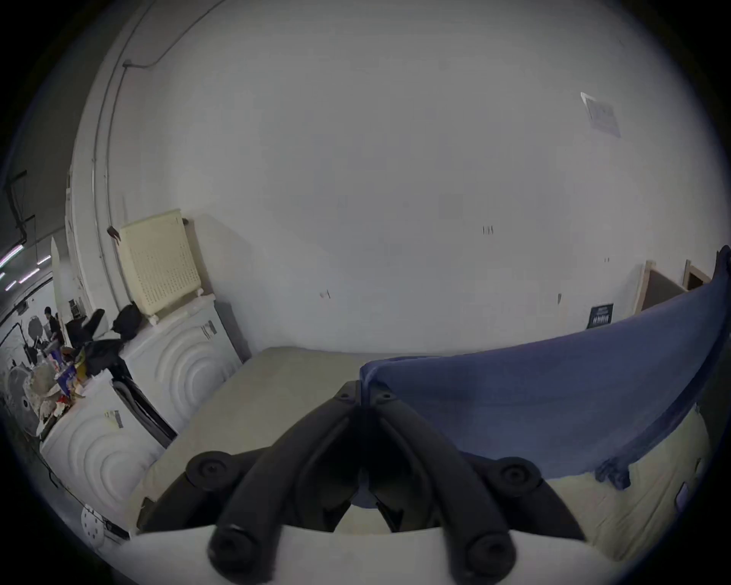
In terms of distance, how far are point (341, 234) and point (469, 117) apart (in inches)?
24.54

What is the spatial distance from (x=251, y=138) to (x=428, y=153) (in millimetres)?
734

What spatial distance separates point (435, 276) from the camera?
0.74m

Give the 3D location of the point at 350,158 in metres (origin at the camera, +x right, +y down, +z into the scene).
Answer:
(-0.054, -0.470, 0.655)

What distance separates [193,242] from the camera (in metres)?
0.98

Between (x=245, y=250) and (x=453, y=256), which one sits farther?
(x=245, y=250)

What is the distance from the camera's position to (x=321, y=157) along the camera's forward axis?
0.67m

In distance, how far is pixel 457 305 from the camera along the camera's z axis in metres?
0.76

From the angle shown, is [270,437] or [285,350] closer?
[270,437]

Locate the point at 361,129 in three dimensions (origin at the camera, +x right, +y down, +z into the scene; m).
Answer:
(-0.014, -0.563, 0.603)

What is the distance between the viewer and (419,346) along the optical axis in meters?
0.87

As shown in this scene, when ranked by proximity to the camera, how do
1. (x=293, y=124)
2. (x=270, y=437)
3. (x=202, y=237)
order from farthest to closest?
(x=202, y=237)
(x=293, y=124)
(x=270, y=437)

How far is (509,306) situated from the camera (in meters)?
0.71

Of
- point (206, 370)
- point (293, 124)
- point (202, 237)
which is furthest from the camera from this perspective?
point (202, 237)

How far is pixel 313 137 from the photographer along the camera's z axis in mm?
647

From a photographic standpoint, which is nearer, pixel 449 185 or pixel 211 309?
pixel 449 185

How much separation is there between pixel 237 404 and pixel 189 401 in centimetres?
30.7

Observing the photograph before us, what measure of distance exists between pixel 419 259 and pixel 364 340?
425 mm

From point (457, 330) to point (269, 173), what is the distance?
0.99 m

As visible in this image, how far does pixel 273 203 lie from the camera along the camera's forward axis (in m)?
0.79

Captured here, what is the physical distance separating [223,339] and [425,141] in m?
1.26

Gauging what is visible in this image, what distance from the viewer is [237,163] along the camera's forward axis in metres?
0.75

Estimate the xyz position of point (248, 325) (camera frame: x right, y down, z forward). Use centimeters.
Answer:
(-67.0, 18.4, 110.9)
